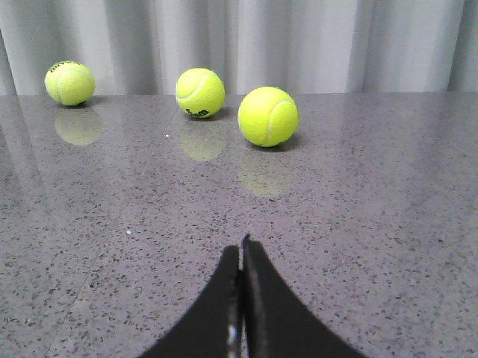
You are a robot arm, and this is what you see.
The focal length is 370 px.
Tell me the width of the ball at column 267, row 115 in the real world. 66 mm
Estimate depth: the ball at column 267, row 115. 381 mm
